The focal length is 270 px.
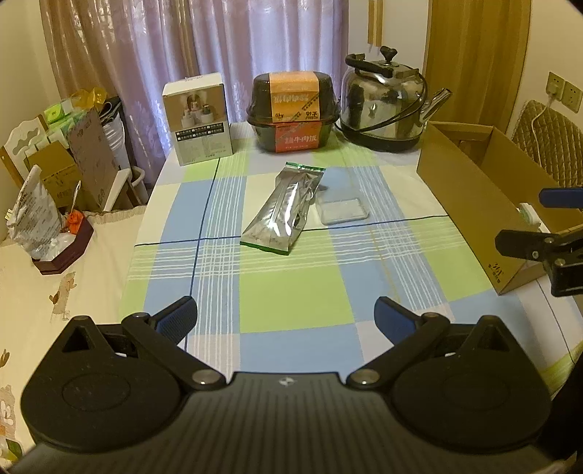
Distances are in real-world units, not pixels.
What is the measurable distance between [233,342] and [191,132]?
0.45m

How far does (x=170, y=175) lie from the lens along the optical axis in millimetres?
577

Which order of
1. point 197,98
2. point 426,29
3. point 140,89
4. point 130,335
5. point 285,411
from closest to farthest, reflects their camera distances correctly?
point 285,411 < point 130,335 < point 197,98 < point 426,29 < point 140,89

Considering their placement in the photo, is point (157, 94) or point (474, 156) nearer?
point (474, 156)

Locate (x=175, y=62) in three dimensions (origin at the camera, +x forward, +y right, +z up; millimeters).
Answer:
(1183, -608, 939)

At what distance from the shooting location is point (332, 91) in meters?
0.53

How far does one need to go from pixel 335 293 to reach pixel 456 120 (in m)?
0.86

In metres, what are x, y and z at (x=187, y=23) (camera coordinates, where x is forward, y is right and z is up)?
(1.042, -0.523, 1.106)

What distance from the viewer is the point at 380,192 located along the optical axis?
51.1cm

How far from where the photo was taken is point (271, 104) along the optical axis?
1.694 ft

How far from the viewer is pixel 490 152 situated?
1.653 ft

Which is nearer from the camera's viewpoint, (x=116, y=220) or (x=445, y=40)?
(x=445, y=40)

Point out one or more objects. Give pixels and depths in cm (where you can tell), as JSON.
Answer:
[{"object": "black lidded food bowl", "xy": [293, 111], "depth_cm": 52.8}, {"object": "silver foil pouch", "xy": [282, 211], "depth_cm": 42.4}, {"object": "clear flat plastic box", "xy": [342, 209]}, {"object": "open brown cardboard box", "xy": [470, 204], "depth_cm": 38.3}, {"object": "steel kettle", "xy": [384, 100], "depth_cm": 53.6}, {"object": "checked tablecloth", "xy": [291, 291], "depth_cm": 37.0}]

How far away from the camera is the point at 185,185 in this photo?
552mm

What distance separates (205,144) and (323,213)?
31.9 cm

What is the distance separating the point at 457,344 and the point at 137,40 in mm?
1718

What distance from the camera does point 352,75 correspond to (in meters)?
0.55

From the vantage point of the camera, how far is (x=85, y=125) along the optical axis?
2.966 feet
